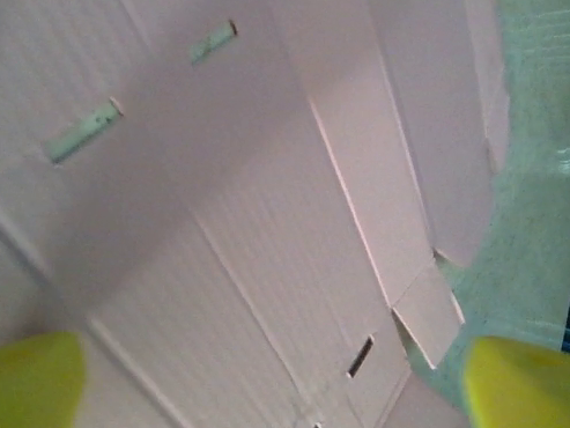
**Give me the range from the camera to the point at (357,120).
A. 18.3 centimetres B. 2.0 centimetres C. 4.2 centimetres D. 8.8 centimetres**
A

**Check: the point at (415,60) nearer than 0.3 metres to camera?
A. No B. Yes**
B

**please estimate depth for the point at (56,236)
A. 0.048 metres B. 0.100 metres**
B

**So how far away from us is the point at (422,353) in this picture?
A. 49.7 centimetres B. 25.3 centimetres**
B

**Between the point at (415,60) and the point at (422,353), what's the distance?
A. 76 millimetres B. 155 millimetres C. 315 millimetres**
B

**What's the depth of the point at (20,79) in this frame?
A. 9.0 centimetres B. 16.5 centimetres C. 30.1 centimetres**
A

